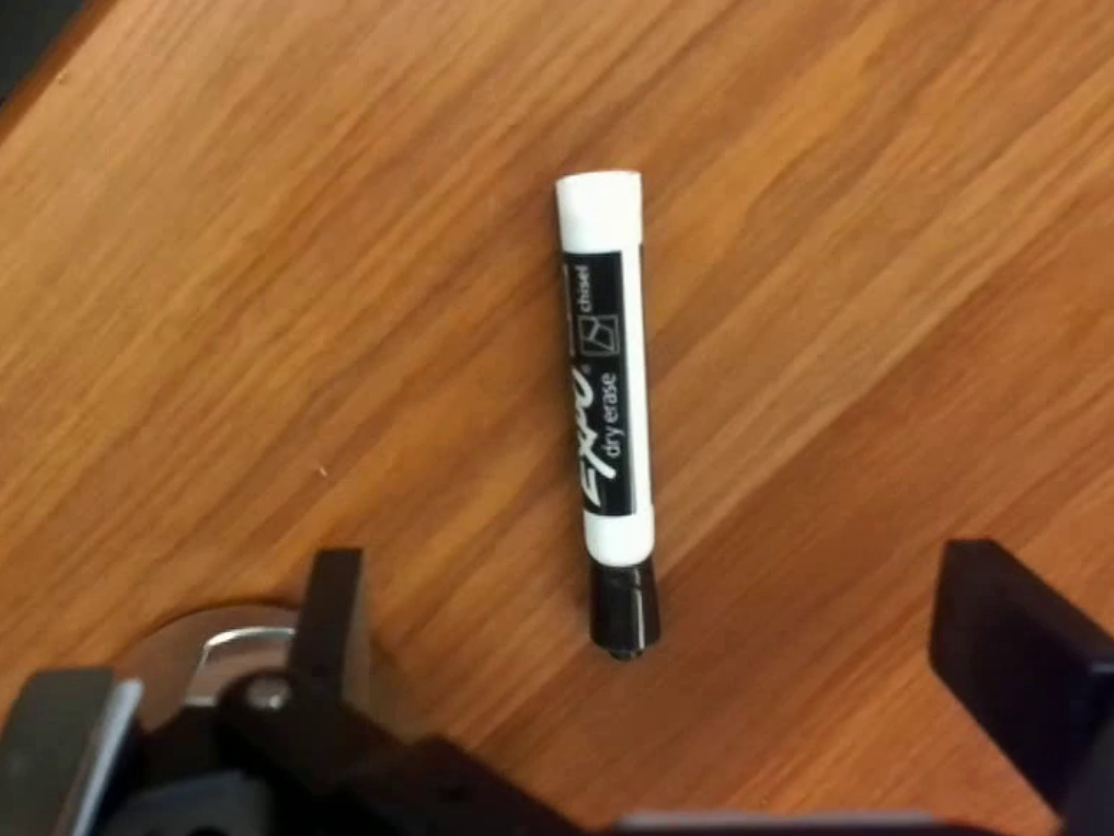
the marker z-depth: 23.3 cm
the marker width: 1.7 cm
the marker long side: 12.1 cm
